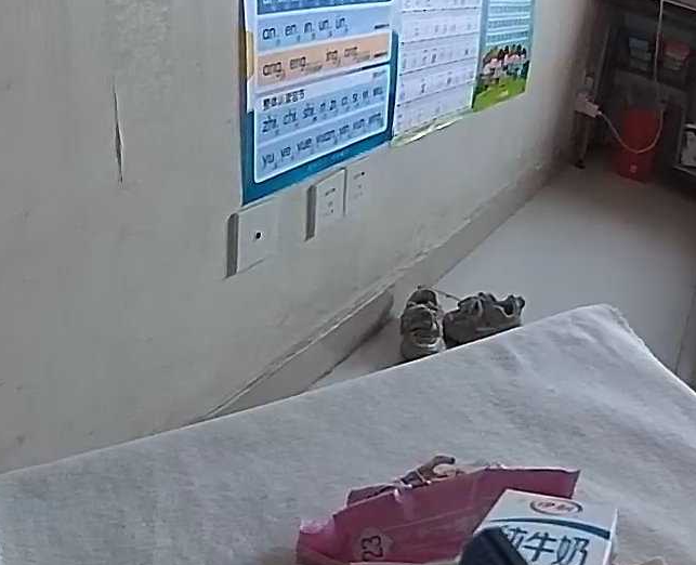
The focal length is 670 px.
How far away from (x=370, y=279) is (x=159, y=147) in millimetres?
633

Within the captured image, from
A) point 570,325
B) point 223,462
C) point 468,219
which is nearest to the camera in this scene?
point 223,462

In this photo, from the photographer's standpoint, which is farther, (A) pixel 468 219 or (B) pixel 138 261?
(A) pixel 468 219

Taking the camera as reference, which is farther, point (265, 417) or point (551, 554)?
point (265, 417)

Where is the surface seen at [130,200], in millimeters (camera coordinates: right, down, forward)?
(-228, -90, 678)

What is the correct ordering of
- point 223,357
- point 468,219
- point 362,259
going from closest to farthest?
1. point 223,357
2. point 362,259
3. point 468,219

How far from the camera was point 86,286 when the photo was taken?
663 millimetres

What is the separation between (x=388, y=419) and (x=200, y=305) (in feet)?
1.531

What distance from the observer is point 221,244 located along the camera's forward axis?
840 mm

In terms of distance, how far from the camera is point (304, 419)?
42.8cm

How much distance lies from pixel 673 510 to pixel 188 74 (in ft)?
2.025

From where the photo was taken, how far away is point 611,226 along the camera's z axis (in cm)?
202.1

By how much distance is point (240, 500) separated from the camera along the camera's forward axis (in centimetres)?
36.1

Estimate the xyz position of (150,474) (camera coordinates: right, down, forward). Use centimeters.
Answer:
(-11.4, 11.3, 36.8)

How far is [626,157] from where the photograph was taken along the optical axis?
96.08 inches

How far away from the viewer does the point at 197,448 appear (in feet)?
1.285

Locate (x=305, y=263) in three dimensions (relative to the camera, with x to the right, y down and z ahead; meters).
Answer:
(-0.065, -0.030, 1.038)

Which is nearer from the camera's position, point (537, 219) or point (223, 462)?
point (223, 462)

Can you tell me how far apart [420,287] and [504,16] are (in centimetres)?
69.2

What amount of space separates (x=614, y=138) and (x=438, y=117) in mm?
1457

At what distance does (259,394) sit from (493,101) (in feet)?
3.075

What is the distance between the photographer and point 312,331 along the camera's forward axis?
1128 millimetres

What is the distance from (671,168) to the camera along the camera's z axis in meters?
2.446
